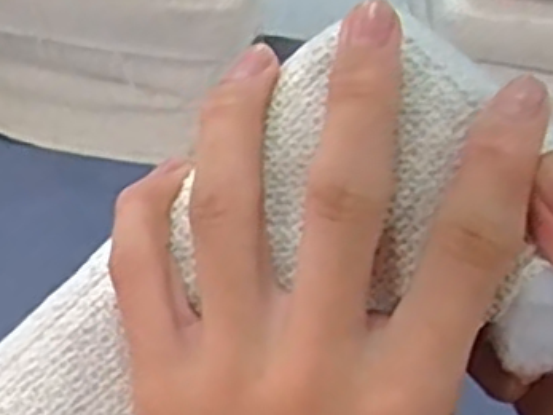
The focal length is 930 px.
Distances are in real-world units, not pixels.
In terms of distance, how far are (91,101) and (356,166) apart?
39.25 inches

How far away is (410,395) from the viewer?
0.23 m

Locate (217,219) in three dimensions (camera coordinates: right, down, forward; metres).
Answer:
(-0.016, 0.003, 0.242)

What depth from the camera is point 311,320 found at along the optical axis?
23.2 cm

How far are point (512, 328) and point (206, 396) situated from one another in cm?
8.1

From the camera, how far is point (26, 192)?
1.07m

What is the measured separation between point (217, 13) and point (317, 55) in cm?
84.6

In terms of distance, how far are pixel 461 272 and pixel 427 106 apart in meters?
0.05

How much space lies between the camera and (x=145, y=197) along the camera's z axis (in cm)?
26.1

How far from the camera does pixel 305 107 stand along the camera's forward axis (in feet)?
0.85

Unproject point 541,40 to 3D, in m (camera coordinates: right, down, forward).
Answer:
(0.312, -0.198, 1.144)

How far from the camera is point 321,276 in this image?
0.23 meters

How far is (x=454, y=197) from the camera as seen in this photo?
24.1cm

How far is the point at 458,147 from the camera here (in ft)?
0.83

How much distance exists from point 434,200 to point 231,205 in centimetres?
5.4

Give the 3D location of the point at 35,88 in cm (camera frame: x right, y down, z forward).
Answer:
(-31.0, -15.3, 117.7)

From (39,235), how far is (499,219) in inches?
32.29

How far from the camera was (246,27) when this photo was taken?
1134mm
